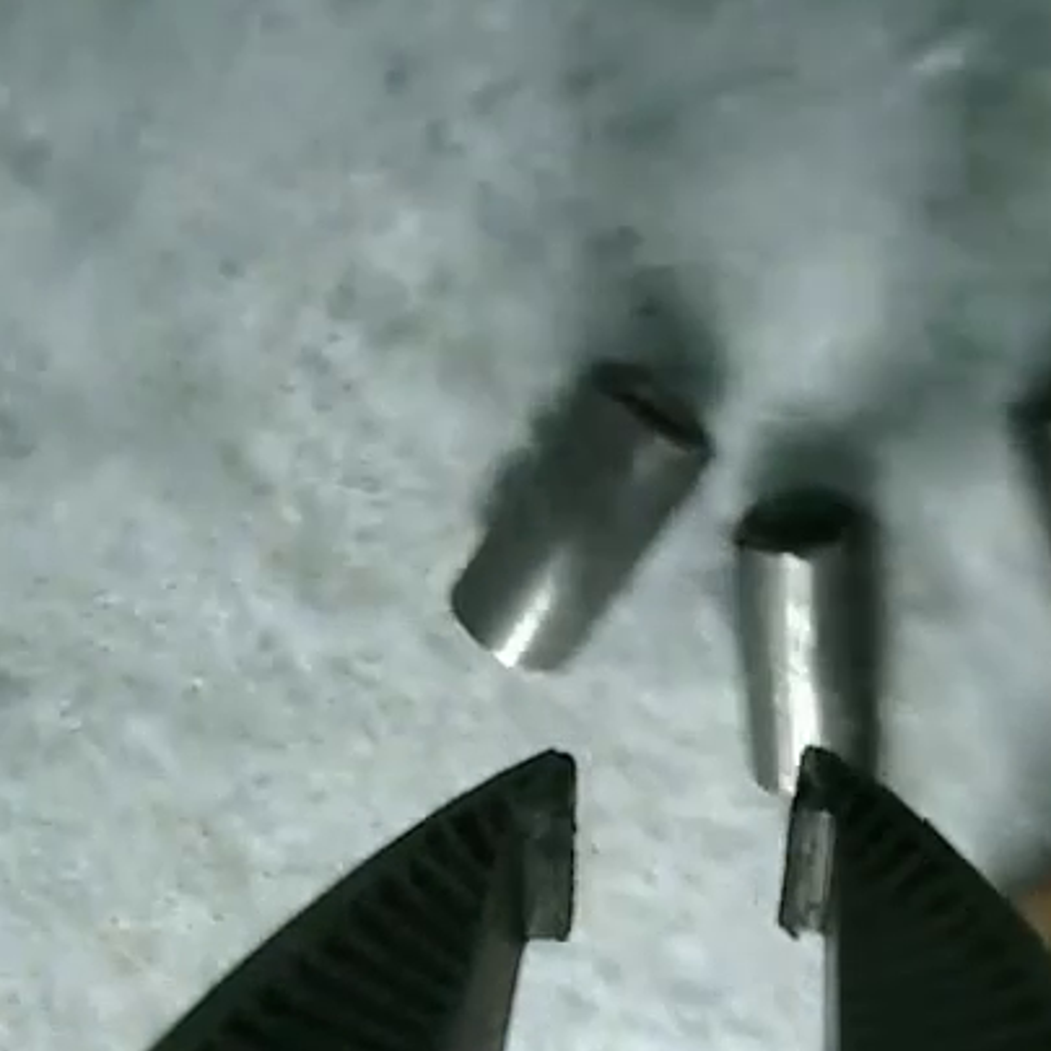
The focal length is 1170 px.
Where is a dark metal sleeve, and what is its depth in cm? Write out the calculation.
Position in the image: (618, 463)
Endpoints: (490, 653), (665, 392)
Size in the image = √((665 − 490)² + (653 − 392)²) = 314 px
Real size ≈ 3.8 cm
Distance = focal length × real size / size in the image = 1170 × 3.8 / 314 = 14.2 cm
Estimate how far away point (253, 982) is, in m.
0.088
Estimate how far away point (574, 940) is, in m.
0.176
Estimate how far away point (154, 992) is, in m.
0.182
